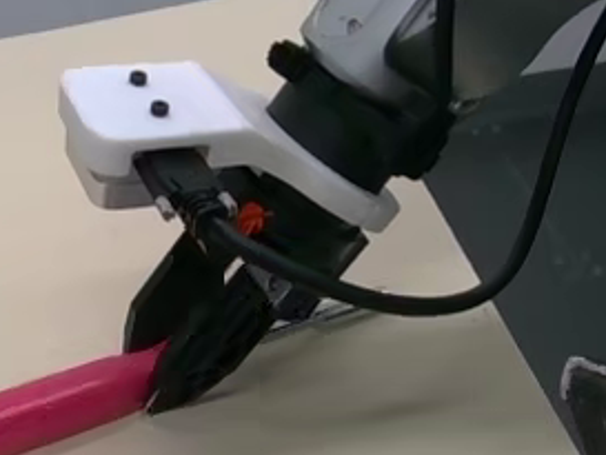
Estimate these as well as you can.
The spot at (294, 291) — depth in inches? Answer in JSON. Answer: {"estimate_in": 11.9}
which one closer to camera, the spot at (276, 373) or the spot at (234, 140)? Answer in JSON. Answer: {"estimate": "spot at (234, 140)"}
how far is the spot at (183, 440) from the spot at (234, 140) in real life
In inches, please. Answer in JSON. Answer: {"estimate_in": 4.5}
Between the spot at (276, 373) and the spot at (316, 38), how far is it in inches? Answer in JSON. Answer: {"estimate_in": 5.0}
